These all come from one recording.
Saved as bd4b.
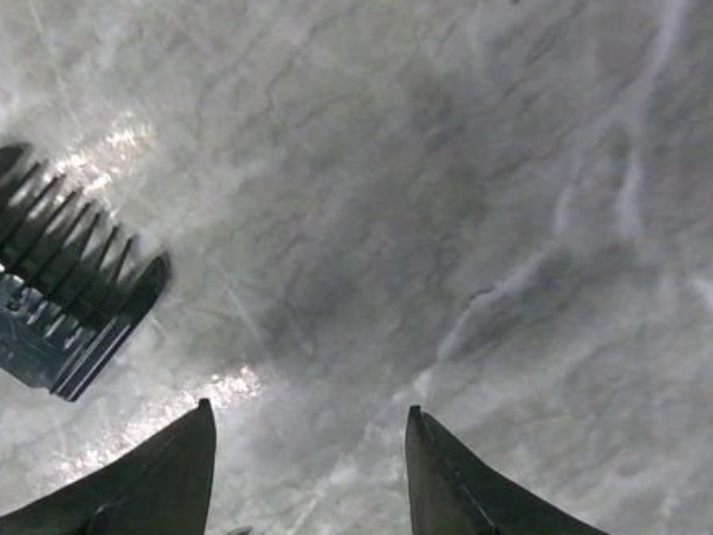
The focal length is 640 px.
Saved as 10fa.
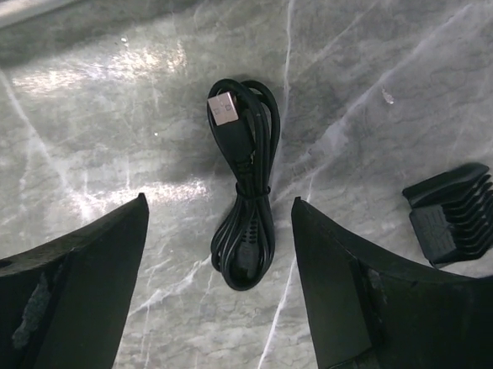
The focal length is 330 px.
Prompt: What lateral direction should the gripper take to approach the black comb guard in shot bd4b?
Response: Left

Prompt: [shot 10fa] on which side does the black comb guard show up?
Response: Right

